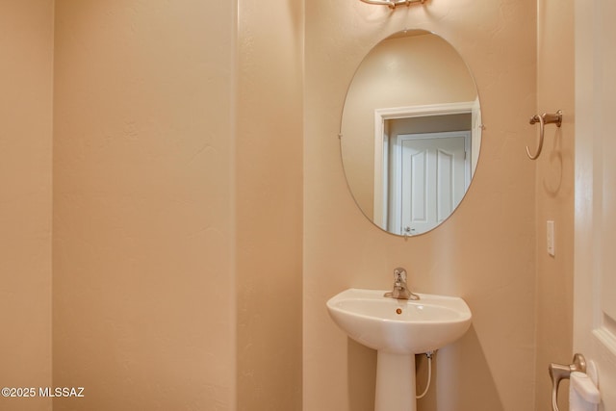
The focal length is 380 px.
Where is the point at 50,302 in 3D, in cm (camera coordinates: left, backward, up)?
(95, -138, -36)

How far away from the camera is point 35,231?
1.33 meters

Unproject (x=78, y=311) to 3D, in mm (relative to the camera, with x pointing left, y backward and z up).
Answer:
(821, -1344, -379)

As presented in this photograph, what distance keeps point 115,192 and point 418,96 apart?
125 cm

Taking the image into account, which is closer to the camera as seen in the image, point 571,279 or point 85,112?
point 571,279

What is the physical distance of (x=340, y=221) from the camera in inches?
66.9

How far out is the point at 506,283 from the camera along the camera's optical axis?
1490 mm

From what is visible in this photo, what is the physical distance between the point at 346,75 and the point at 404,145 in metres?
0.42

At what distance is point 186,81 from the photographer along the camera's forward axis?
3.98ft

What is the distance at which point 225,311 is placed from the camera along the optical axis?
117 cm

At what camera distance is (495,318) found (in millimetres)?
1502

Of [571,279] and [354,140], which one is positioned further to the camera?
[354,140]

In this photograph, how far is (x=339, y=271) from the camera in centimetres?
169

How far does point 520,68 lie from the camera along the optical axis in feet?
4.84

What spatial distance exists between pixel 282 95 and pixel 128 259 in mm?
845

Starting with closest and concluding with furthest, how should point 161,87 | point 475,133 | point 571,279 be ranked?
1. point 571,279
2. point 161,87
3. point 475,133

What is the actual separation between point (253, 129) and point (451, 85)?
2.84 feet

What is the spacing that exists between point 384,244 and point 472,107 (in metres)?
0.67

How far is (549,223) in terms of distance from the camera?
127 cm

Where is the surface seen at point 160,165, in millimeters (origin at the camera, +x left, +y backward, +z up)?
(488, -1240, 133)

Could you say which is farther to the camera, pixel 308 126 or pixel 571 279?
pixel 308 126

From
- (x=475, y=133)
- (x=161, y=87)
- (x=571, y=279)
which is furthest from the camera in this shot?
(x=475, y=133)

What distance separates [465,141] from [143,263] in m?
1.31
